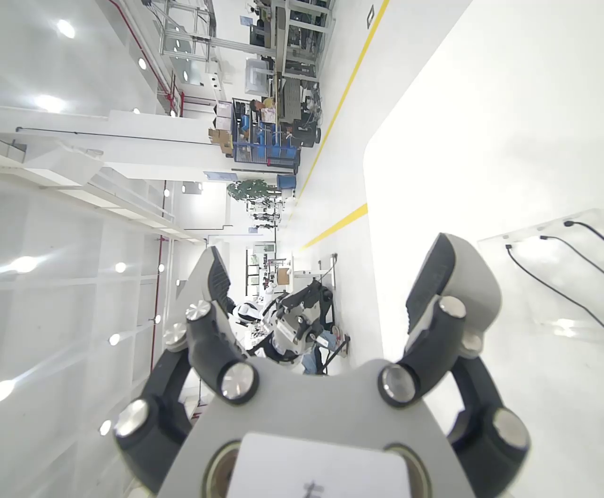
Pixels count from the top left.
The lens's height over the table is 26.2 cm.
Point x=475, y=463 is 21.1 cm above the table.
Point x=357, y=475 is 24.4 cm above the table.
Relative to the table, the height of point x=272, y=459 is 26.0 cm.
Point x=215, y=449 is 27.2 cm above the table.
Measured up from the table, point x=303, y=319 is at 21.0 cm.
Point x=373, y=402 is 23.5 cm above the table.
